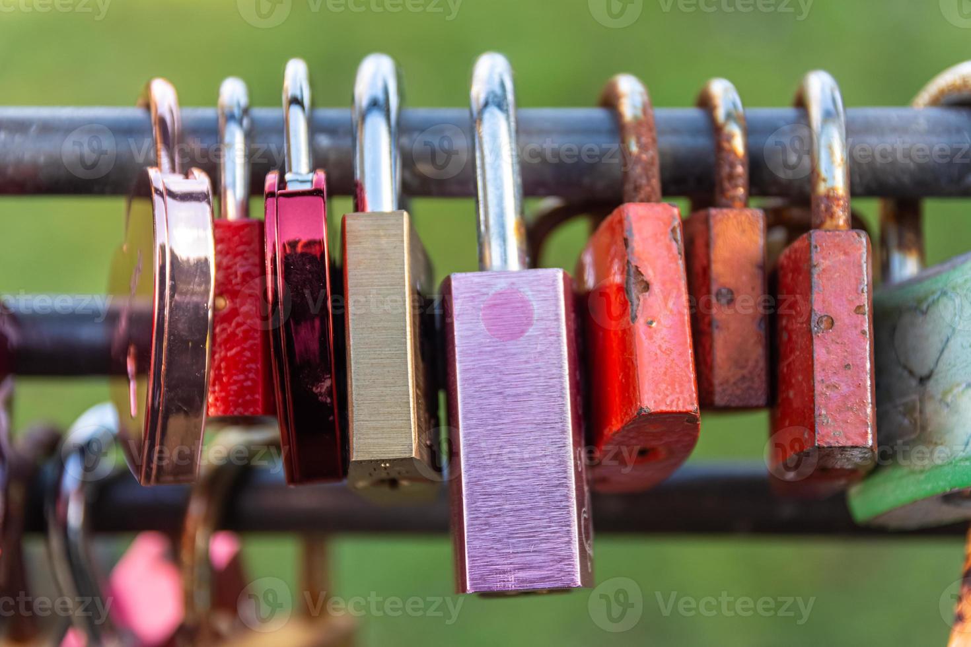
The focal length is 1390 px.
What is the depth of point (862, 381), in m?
0.157
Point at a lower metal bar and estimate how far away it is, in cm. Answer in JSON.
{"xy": [611, 513], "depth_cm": 21.0}
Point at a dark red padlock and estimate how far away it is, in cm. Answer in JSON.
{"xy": [824, 324], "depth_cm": 15.8}
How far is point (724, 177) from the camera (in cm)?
17.2
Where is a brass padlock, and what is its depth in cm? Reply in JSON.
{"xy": [384, 307], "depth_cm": 15.3}
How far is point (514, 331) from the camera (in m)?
0.154
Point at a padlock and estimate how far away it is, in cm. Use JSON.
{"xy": [512, 387], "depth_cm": 15.3}
